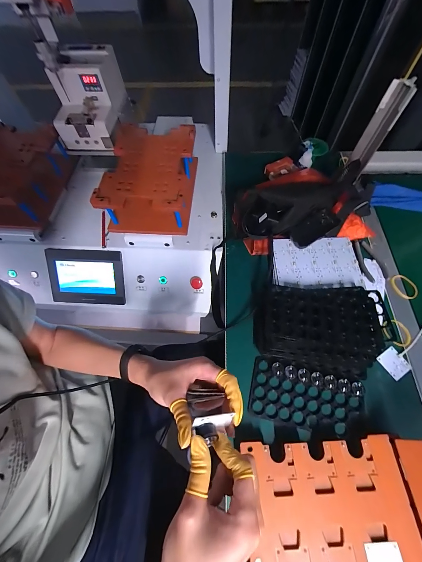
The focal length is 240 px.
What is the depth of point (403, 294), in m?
0.526
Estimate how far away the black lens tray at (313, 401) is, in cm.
43.0
